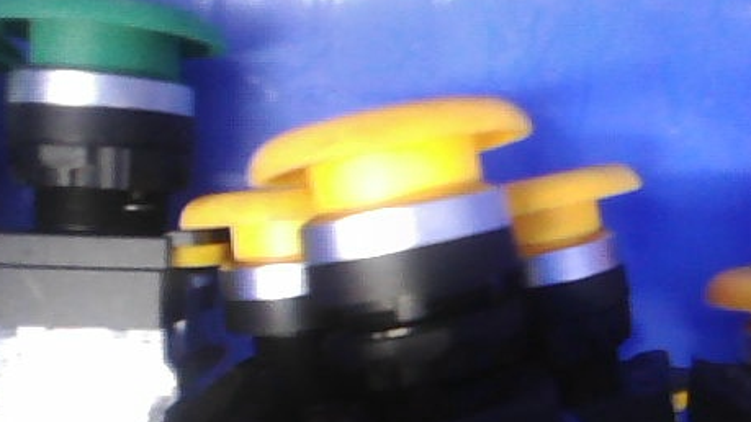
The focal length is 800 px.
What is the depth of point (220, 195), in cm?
12.5
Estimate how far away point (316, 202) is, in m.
0.104
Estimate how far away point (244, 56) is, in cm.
15.2
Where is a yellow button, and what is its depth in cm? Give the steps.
Location: (406, 151)
Opposite edges: (382, 108), (399, 202)
Apparent size = sqrt((399 - 382)**2 + (202 - 108)**2) = 96 px
True size ~ 1.2 cm
Depth = focal length * true size / apparent size = 800 * 1.2 / 96 = 10.0 cm
